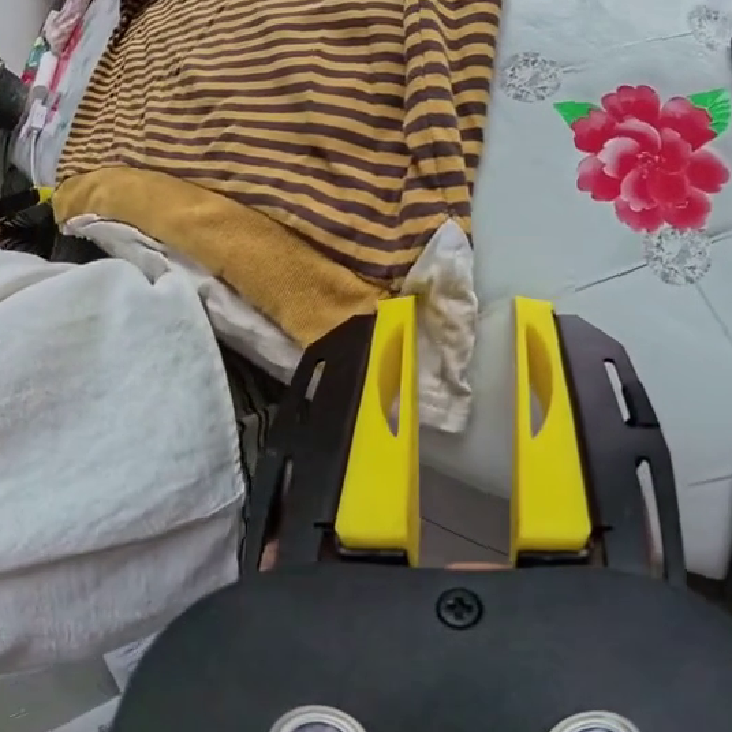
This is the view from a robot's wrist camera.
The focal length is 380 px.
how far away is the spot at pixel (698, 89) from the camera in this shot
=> about 3.7in
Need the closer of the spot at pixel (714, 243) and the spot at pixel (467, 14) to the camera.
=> the spot at pixel (714, 243)
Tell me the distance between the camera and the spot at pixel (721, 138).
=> about 3.7in
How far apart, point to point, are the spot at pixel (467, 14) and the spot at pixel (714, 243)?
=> about 6.6in
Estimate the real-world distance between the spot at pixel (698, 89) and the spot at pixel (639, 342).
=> about 4.8in
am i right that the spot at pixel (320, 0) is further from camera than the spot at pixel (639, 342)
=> yes
